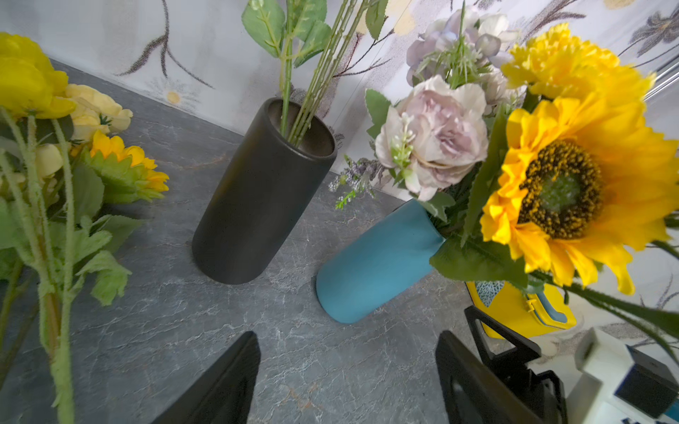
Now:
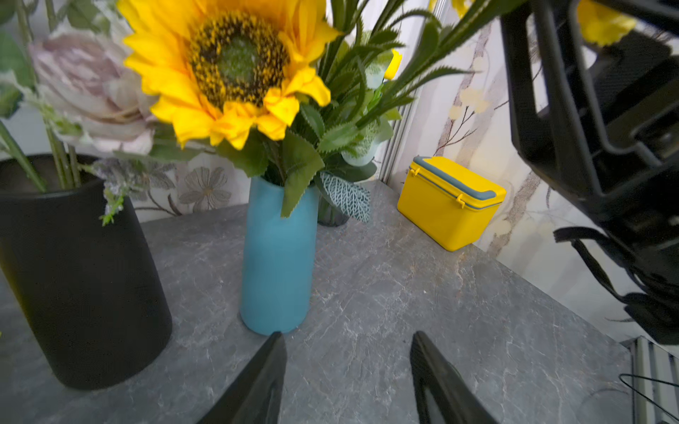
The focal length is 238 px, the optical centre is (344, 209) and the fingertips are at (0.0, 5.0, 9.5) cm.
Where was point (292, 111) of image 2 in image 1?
[590, 278]
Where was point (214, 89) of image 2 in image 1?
[527, 205]
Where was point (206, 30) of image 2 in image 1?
[555, 157]
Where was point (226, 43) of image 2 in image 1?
[562, 175]
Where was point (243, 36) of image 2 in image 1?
[580, 178]
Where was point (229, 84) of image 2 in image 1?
[542, 210]
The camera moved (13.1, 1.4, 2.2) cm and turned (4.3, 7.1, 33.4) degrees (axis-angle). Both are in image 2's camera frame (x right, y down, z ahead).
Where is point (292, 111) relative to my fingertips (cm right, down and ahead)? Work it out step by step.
Same point in image 1: (590, 278)
Lens distortion: small
With the camera's turn undone = (590, 278) rotated by (-4.3, -7.1, -33.4) degrees = (539, 163)
Parallax in x = 539 - 292 = 247 px
Pixels from centre = 539 - 344 = 195 px
Depth = (focal length · move right - pixels from centre · move ahead) / parallax = (238 · 13.1 - 195 · 2.2) / 247 = (3117.8 - 429) / 247 = 2688.8 / 247 = 10.9 cm
Right of the camera ≈ -2.4 cm
Down from the camera ≈ -4.2 cm
From the fingertips = (right, down, depth) - fingertips = (-2.4, -4.2, 10.9) - (0.0, 5.0, 9.5) = (-2.4, -9.2, 1.4) cm
Is that point where the fingertips would close? no
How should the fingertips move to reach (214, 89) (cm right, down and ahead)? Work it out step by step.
Same point in image 1: (527, 205)
Lens distortion: small
With the camera's turn undone = (527, 205) rotated by (-4.3, -7.1, -33.4) degrees = (459, 138)
Parallax in x = 459 - 214 = 245 px
Pixels from centre = 459 - 344 = 115 px
Depth = (focal length · move right - pixels from centre · move ahead) / parallax = (238 · 13.1 - 115 · 2.2) / 245 = (3117.8 - 253) / 245 = 2864.8 / 245 = 11.7 cm
Right of the camera ≈ -6.5 cm
Down from the camera ≈ -5.5 cm
From the fingertips = (right, down, depth) - fingertips = (-6.5, -5.5, 11.7) - (0.0, 5.0, 9.5) = (-6.5, -10.5, 2.2) cm
Is that point where the fingertips would close? no
